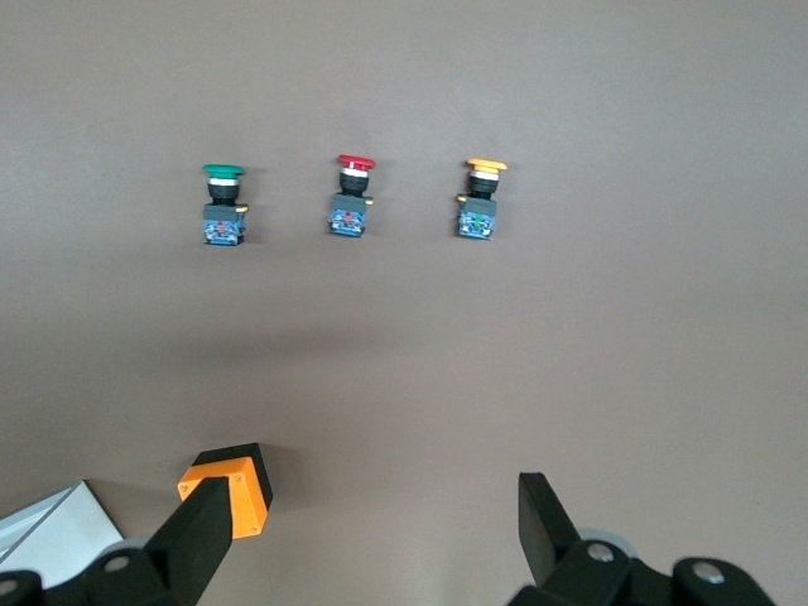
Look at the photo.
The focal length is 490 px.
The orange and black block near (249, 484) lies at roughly 51.5 centimeters from the camera.
